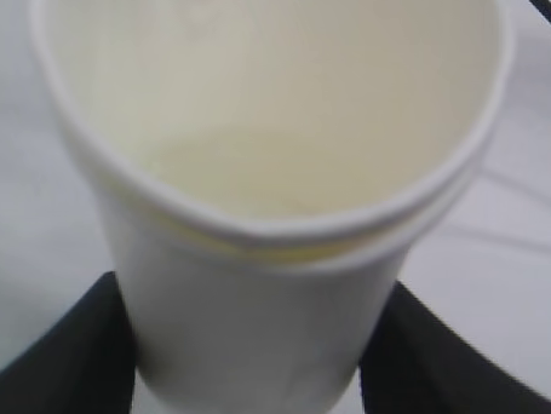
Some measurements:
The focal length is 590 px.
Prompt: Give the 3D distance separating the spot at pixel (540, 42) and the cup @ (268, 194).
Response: About 31.0cm.

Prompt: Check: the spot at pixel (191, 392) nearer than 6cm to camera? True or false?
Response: False.

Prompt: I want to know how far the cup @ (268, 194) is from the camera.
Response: About 14.6cm.

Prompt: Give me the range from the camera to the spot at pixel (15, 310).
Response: About 22.0cm.

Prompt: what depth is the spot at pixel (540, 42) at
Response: About 38.5cm.

